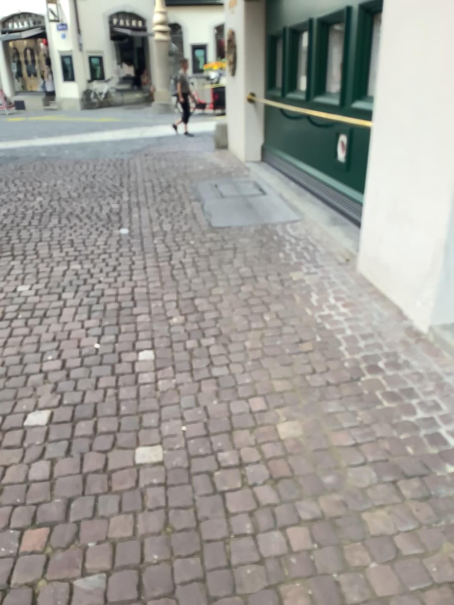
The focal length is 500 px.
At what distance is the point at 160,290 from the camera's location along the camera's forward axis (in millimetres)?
3568

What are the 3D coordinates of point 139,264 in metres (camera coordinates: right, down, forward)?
(-0.70, -0.25, 4.03)

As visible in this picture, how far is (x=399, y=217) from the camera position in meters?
3.02

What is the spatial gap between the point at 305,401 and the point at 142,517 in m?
0.92

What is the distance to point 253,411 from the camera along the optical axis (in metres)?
2.32

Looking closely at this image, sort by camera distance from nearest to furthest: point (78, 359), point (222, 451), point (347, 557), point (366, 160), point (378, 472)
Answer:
point (347, 557) < point (378, 472) < point (222, 451) < point (78, 359) < point (366, 160)

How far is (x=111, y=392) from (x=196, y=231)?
2.45 meters

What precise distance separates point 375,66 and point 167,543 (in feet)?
9.79

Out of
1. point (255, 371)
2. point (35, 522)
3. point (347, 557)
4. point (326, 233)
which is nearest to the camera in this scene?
point (347, 557)

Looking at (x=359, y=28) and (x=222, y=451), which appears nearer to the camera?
(x=222, y=451)

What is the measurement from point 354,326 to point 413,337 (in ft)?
1.10

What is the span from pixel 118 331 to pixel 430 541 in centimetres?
203

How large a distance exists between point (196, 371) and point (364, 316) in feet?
3.66

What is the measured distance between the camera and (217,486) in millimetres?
1929

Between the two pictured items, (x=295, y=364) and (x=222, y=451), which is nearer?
(x=222, y=451)

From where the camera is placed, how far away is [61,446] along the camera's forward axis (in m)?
2.16

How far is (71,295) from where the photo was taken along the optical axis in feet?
11.7

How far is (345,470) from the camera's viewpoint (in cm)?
196

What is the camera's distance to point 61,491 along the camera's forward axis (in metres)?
1.94

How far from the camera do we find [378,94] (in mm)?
3172

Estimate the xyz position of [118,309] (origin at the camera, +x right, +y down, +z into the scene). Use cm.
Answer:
(-72, 9, 333)

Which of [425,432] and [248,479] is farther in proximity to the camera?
[425,432]

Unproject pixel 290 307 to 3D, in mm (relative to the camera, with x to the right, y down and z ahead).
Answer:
(419, 73, 3229)
